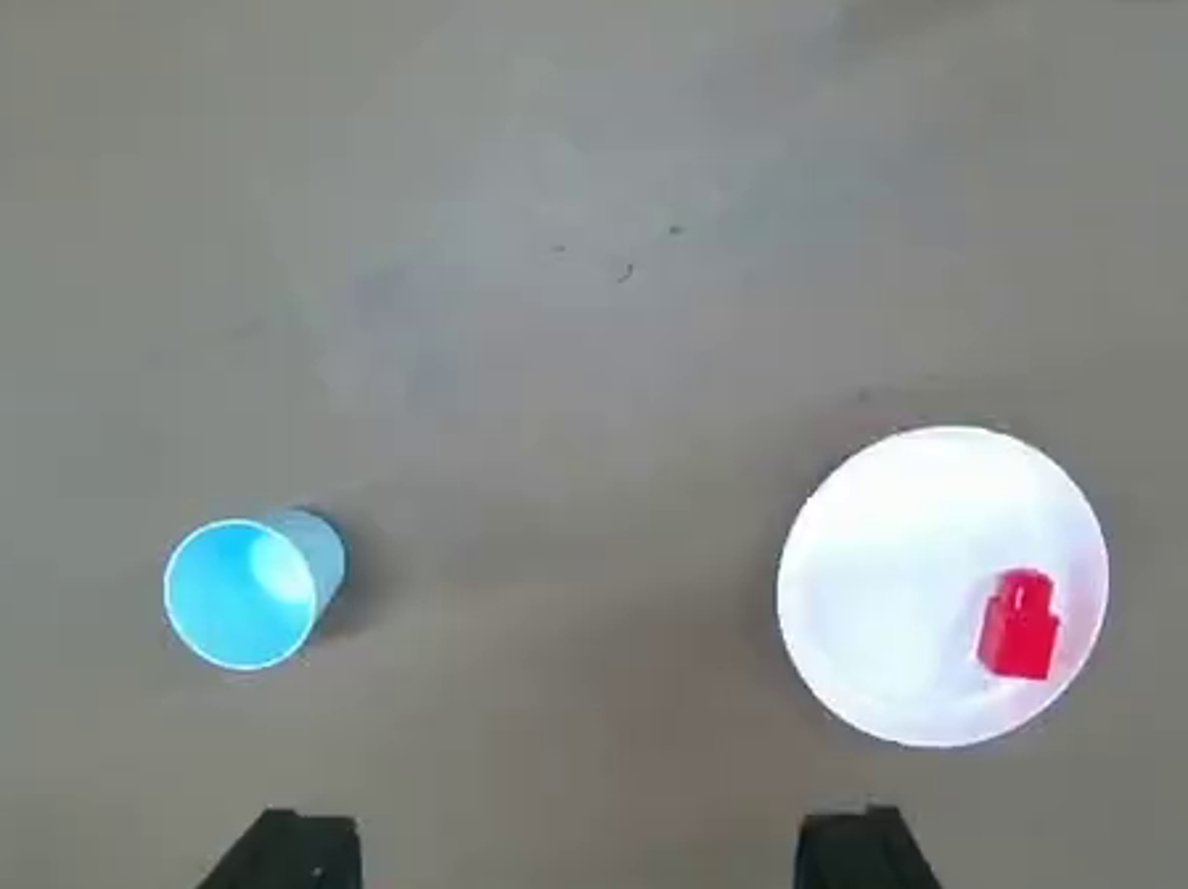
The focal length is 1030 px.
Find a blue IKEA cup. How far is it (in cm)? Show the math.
Location: (252, 583)
Opposite edges: (245, 518), (268, 665)
Size in pixels = sqrt((268 - 245)^2 + (665 - 518)^2) = 149 px
Actual size: about 8.1 cm
Depth = focal length * actual size / size in pixels = 1030 * 8.1 / 149 = 56.0 cm
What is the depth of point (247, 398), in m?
0.566
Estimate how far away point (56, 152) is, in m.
0.542
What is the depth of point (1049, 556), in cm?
57.4
